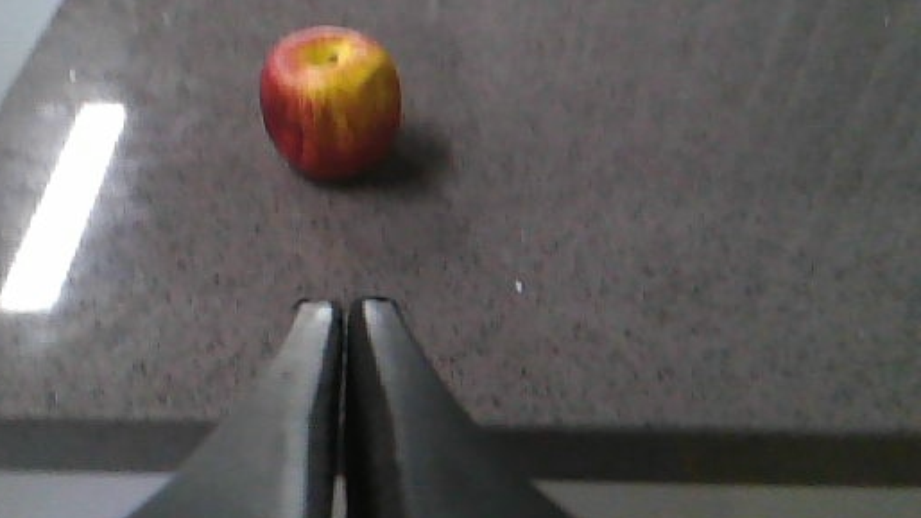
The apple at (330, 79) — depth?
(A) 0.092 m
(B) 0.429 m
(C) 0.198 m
B

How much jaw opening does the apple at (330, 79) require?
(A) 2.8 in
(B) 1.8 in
A

